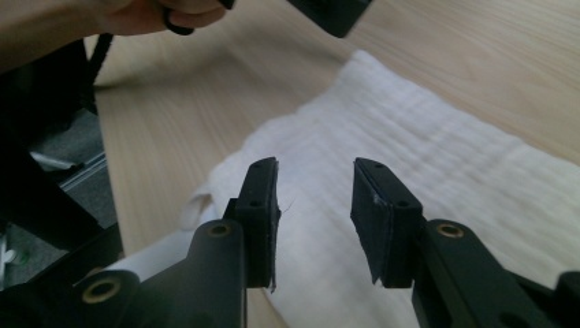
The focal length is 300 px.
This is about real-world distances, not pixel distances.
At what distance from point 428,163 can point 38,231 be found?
46.5 centimetres

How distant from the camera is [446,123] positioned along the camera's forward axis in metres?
0.171

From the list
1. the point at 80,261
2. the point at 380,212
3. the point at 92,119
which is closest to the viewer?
the point at 380,212

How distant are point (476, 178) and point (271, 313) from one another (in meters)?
0.121

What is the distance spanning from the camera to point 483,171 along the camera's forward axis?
151 mm

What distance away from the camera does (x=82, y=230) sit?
40.9 centimetres

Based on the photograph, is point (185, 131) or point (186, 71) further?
point (186, 71)

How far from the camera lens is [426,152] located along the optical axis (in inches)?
6.47

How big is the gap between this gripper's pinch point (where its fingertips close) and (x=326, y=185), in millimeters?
58

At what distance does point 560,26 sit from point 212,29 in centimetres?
27.9

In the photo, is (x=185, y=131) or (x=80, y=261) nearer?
(x=185, y=131)

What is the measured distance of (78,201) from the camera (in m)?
1.144

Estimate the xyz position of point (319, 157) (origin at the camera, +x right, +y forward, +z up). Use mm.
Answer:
(18, 180, 3)

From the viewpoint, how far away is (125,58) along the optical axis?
31.8cm

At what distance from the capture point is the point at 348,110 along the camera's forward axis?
195 millimetres

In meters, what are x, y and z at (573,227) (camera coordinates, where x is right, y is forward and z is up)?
(0.123, 0.128, -0.028)

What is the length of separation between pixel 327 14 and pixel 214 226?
0.139m

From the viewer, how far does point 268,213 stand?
0.075 meters

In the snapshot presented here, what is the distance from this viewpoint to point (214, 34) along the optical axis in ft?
0.966

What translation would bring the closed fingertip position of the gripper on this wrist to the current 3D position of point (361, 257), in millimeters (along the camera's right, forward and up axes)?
(26, 30, -39)

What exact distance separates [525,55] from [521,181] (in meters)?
0.092

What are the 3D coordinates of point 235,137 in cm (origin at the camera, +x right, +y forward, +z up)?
(-3.7, 20.9, 1.8)

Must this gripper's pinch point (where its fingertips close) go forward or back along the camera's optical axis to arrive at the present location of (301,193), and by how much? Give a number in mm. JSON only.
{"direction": "forward", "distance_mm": 58}

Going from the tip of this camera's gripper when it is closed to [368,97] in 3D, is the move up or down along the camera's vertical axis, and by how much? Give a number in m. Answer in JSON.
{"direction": "up", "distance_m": 0.050}

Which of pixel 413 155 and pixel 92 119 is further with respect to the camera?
pixel 92 119

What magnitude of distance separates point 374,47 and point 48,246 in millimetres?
1313

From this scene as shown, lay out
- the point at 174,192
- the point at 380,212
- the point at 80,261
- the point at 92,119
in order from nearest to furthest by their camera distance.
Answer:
1. the point at 380,212
2. the point at 174,192
3. the point at 80,261
4. the point at 92,119
